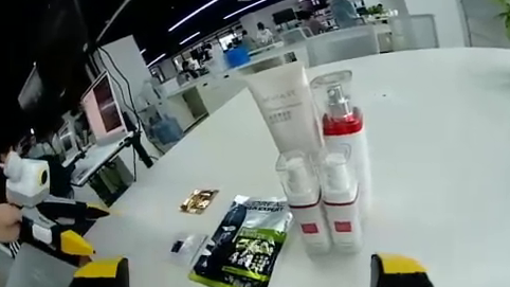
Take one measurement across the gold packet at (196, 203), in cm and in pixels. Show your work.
Physical size ≈ 6.3 cm
Opposite edges: (188, 212), (210, 189)
Size in the image = √((210 − 188)² + (212 − 189)²) = 32 px
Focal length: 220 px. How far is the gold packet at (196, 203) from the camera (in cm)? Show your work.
Depth = focal length × physical size ÷ size in the image = 220 × 6.3 ÷ 32 = 43.3 cm
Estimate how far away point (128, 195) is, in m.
0.594
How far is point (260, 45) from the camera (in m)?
4.257
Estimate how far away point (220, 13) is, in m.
4.797
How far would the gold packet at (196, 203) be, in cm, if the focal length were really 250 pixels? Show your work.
Depth = focal length × physical size ÷ size in the image = 250 × 6.3 ÷ 32 = 49.2 cm
